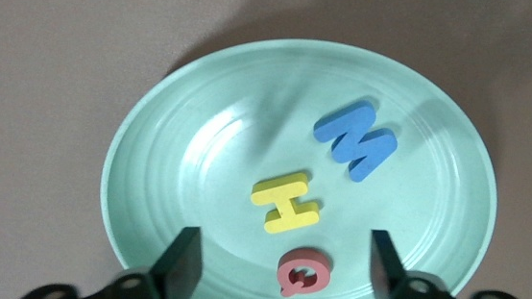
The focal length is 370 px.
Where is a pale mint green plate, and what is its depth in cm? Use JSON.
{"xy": [154, 168], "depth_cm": 19.7}
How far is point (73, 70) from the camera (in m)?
0.184
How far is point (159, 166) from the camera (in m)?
0.198
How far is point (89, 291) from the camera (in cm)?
25.1
